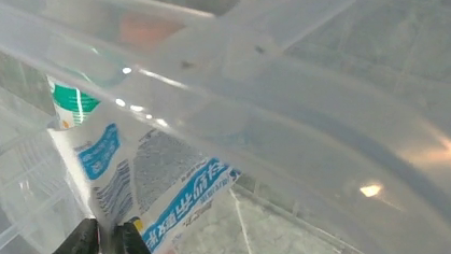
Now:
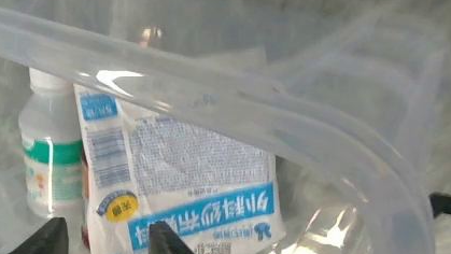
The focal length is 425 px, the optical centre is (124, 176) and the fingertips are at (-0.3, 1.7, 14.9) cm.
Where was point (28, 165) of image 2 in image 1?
[56, 110]
